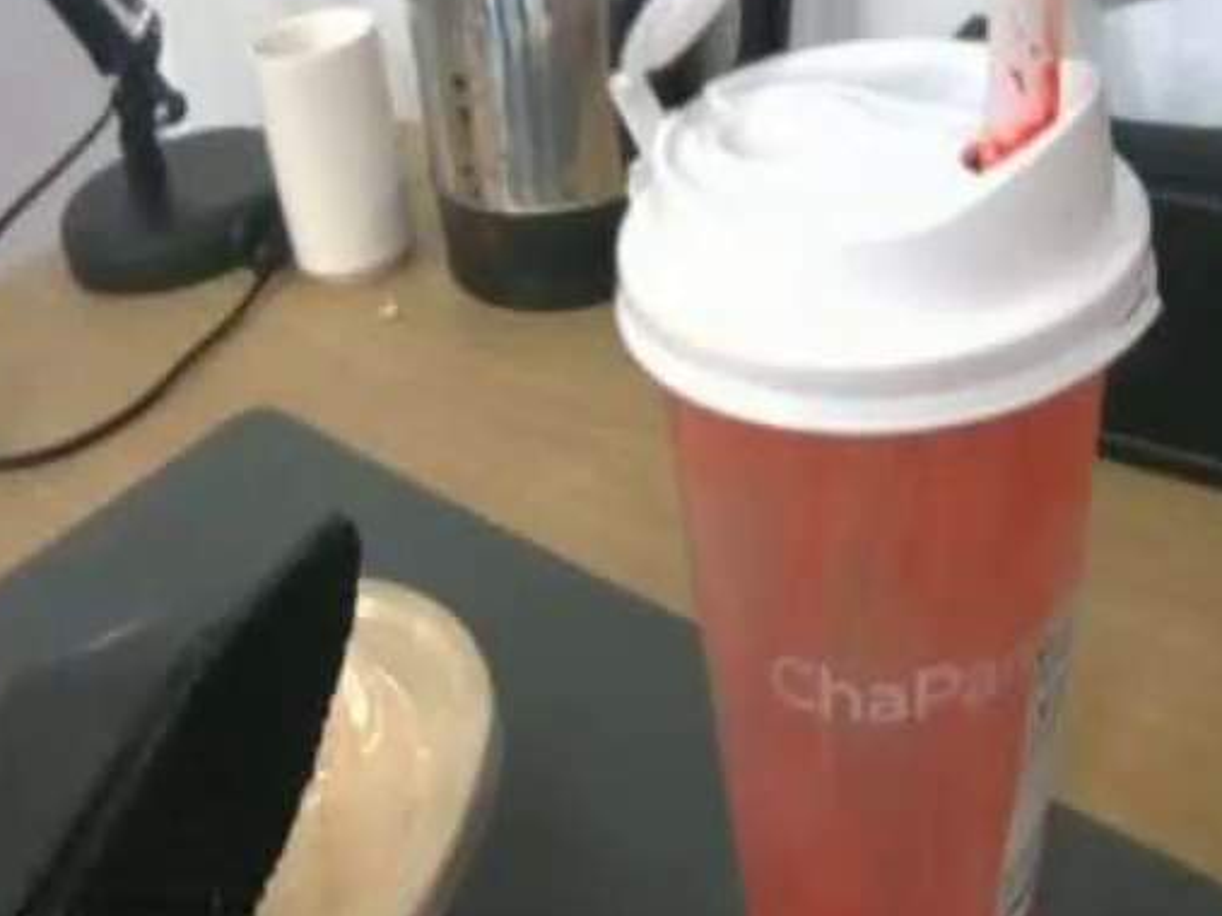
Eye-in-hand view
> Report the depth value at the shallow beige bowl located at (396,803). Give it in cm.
31.0 centimeters
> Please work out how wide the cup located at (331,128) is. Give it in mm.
66 millimeters
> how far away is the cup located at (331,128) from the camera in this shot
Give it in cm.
61.2 centimeters
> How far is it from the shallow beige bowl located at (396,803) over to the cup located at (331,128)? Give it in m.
0.391 meters
